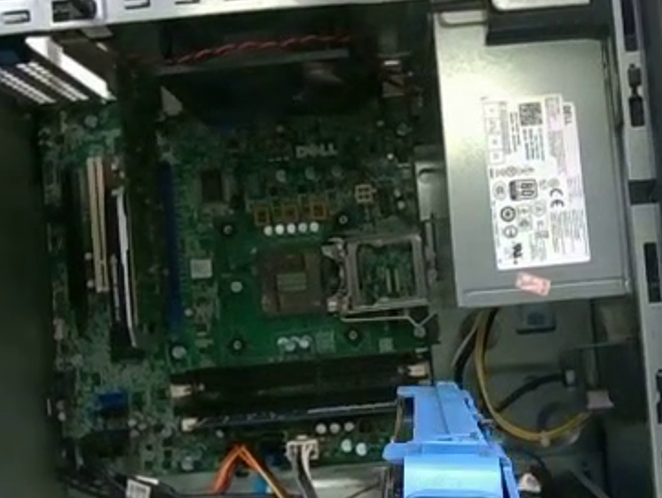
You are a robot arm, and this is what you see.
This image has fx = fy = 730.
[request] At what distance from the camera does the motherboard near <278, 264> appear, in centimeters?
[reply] 47.3 centimeters.
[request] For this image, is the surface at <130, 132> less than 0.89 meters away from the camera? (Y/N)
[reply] Y
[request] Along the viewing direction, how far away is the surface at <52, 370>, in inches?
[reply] Depth: 18.7 inches.
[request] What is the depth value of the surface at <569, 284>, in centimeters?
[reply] Approximately 31.9 centimeters.
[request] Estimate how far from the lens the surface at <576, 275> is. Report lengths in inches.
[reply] Somewhere near 12.6 inches.
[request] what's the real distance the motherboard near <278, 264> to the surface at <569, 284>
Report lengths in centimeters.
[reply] About 20.8 centimeters.
